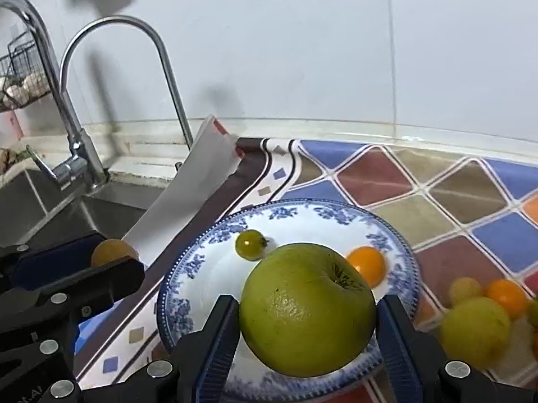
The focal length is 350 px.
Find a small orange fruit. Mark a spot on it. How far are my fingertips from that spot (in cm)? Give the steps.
Where the fingertips would meet: at (310, 304), depth ≈ 12.9 cm
Small orange fruit: at (366, 260), depth ≈ 26.7 cm
Forward = object depth − fingertip depth = 26.7 − 12.9 = 13.8 cm
Right of the fingertips ≈ 4.5 cm
Down from the fingertips ≈ 0.3 cm
Straight-line distance = √(forward² + right² + down²) = √(13.8² + 4.5² + 0.3²) = 14.5 cm
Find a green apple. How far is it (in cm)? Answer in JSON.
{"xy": [307, 308], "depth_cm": 10.5}
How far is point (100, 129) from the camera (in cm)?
59.4
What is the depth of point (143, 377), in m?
0.07
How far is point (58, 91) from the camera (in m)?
0.43
